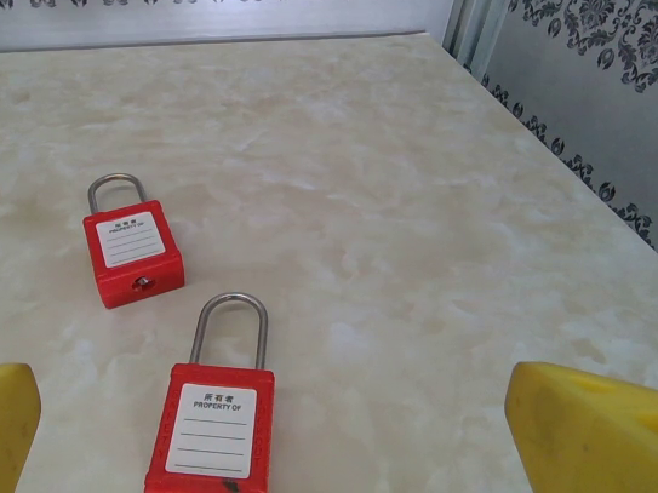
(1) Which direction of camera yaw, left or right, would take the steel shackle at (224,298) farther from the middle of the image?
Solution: right
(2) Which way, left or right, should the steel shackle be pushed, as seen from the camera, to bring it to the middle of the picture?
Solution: right
